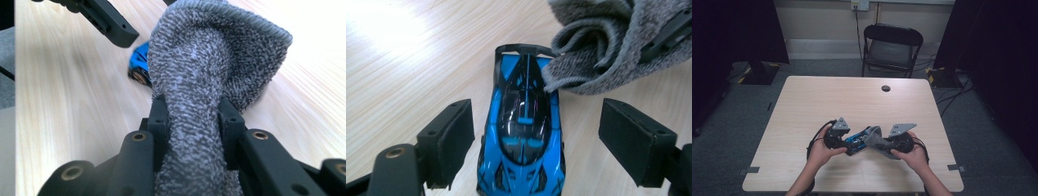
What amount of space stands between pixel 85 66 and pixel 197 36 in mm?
195

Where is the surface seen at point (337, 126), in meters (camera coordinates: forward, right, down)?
(0.168, 0.157, 0.027)

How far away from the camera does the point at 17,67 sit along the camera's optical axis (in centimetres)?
24.2

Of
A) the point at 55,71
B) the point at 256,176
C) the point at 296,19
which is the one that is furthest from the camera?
the point at 296,19

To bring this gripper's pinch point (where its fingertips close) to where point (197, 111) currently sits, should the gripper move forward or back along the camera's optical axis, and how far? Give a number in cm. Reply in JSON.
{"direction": "back", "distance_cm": 3.6}

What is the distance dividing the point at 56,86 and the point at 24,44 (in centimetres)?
11.5

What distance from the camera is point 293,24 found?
0.250 m

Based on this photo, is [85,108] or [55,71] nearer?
[85,108]

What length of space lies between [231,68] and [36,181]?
19.1 cm

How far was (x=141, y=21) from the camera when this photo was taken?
0.277m

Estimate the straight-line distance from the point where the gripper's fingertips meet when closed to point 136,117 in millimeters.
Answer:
90

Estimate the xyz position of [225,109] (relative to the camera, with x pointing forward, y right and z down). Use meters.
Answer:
(0.081, 0.024, 0.006)

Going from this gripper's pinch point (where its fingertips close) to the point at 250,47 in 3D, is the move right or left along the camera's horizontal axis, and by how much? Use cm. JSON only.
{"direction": "right", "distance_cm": 2.9}

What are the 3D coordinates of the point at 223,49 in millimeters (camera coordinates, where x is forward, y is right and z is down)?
(89, 26, -24)

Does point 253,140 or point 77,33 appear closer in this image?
point 253,140

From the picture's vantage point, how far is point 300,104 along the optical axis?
7.22 inches

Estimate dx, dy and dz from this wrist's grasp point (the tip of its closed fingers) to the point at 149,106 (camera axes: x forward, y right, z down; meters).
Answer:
(0.081, -0.034, 0.003)

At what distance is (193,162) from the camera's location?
0.214ft

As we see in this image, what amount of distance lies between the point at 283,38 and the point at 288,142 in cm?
12.1

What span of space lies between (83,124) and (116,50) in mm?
112

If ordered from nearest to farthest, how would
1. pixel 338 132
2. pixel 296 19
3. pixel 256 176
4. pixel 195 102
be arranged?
1. pixel 256 176
2. pixel 195 102
3. pixel 338 132
4. pixel 296 19

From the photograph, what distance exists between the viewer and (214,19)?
83 millimetres

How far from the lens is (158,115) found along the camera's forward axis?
77mm

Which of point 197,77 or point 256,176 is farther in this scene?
point 197,77

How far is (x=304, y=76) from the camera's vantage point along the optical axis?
202 millimetres

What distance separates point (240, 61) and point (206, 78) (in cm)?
2.4

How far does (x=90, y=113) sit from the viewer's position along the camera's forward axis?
0.639 feet
